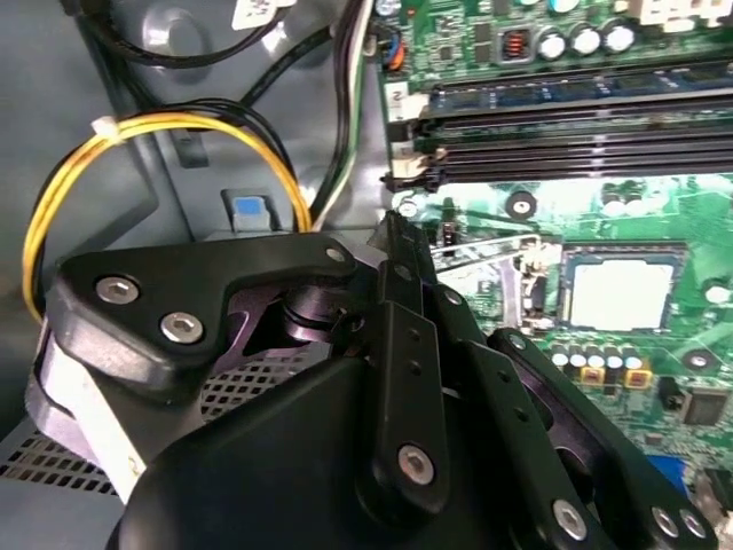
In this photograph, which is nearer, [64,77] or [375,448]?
[375,448]

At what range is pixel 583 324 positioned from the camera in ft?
0.627

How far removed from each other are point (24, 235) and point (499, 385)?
0.501 ft

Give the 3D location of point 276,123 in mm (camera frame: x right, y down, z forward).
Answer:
(-37, -62, 188)

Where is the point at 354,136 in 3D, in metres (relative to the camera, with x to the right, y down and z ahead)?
(-0.004, -0.049, 0.166)

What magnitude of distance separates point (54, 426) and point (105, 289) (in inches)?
1.21

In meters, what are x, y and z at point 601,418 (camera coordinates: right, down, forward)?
(0.055, 0.034, 0.104)

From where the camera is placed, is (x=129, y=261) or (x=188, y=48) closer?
(x=129, y=261)

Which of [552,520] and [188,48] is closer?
[552,520]

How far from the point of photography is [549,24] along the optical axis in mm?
135

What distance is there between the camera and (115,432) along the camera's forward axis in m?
0.066

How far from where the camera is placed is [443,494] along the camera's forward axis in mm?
63

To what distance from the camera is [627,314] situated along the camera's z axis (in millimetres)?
183

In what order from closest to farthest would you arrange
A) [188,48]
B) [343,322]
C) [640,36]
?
[343,322] → [640,36] → [188,48]

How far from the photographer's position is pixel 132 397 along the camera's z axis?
0.226 ft

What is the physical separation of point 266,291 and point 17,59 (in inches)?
4.88

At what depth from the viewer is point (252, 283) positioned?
0.302 ft

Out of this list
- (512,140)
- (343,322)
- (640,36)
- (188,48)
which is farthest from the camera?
(188,48)

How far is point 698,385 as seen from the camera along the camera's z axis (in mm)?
201

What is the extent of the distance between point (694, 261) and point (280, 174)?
15.6cm

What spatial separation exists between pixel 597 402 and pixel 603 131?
135 millimetres

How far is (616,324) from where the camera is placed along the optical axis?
0.613ft
